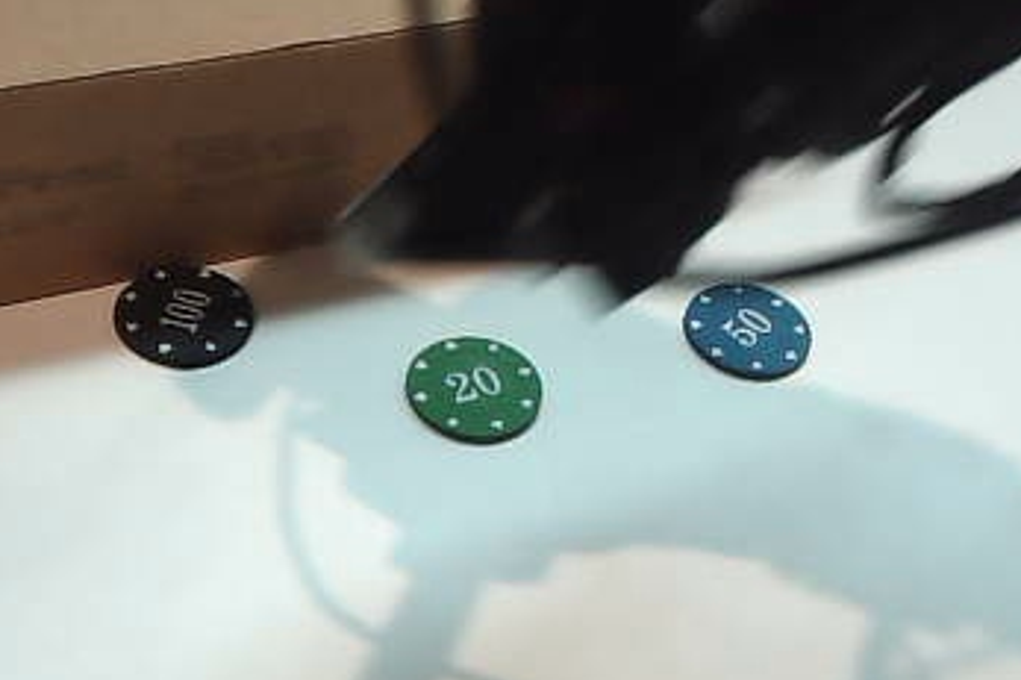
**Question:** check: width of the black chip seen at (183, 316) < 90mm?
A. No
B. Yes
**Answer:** B.

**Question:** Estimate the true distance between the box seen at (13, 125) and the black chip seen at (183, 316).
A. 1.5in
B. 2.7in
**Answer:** B.

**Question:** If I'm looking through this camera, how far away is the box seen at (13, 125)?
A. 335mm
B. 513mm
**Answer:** A.

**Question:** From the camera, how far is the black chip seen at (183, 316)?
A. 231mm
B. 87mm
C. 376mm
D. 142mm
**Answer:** C.

